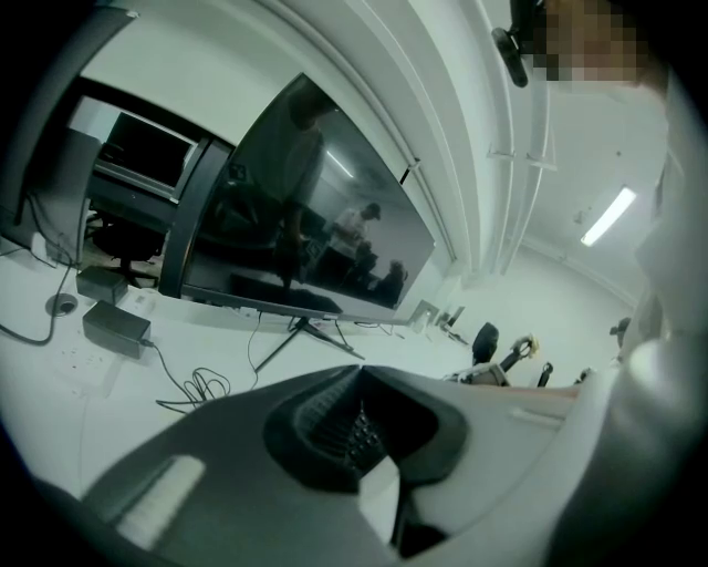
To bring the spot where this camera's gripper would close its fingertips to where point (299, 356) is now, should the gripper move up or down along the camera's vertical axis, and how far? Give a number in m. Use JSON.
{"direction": "down", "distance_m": 0.122}

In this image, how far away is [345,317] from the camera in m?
0.456

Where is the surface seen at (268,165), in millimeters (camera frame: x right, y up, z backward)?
(-123, 164, -188)

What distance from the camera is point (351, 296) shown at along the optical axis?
0.431 meters

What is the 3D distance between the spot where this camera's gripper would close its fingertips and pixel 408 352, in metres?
0.769

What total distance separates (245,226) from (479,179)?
5.172 feet

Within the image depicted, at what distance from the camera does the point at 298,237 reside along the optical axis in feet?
0.890

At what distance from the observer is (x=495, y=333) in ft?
5.660

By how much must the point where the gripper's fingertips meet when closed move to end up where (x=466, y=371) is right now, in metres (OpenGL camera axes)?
(0.162, -0.084, -0.103)

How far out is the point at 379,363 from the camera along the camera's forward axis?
1.748 ft

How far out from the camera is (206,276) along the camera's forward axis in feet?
0.653

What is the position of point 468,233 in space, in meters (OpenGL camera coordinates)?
(1.294, 0.575, -1.674)

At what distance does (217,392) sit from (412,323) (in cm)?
131.3

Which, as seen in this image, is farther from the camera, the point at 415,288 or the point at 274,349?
the point at 415,288

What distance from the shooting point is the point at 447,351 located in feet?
3.896

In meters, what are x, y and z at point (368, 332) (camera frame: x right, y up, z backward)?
(0.058, -0.234, -0.757)

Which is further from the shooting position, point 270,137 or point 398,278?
point 398,278

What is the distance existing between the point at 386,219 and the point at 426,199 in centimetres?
106.9

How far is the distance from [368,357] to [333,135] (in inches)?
23.50

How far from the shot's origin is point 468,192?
1.121 meters

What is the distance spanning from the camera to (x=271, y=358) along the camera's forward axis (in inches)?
12.21

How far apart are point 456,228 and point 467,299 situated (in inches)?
67.30

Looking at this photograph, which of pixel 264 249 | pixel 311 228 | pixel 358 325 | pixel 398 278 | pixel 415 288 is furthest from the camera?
pixel 415 288

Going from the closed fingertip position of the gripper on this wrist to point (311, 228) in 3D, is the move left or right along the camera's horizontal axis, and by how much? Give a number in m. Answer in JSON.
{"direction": "left", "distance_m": 0.087}

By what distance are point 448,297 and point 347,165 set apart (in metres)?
2.329

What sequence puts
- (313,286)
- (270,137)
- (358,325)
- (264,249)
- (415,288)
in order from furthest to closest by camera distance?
(415,288) → (358,325) → (313,286) → (264,249) → (270,137)

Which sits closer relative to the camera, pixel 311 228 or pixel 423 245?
pixel 311 228
